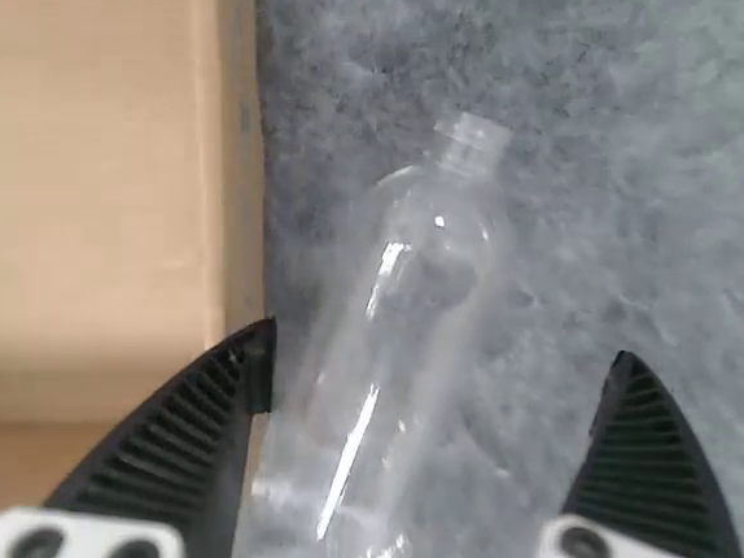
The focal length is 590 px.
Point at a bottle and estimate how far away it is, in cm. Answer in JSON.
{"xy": [423, 249], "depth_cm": 17.8}
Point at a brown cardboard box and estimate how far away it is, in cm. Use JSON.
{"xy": [88, 155], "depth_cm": 19.3}
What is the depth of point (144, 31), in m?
0.18
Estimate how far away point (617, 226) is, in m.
0.17
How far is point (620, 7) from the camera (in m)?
0.16
